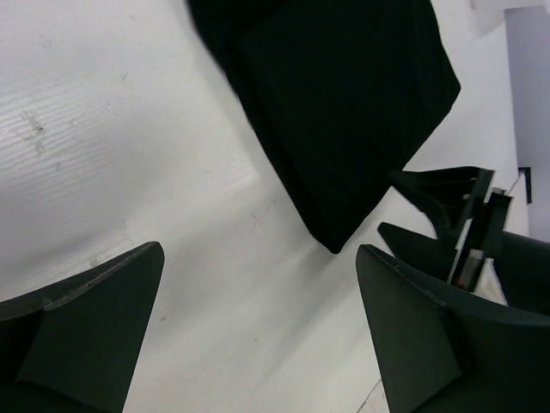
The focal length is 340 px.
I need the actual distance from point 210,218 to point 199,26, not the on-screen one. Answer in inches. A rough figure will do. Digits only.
6
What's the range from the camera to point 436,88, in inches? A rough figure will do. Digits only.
16
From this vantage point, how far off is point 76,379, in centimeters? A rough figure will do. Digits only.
9
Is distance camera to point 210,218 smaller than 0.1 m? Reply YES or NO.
NO
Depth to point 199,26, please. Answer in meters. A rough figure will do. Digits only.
0.24
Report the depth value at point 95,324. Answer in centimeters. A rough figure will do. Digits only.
10
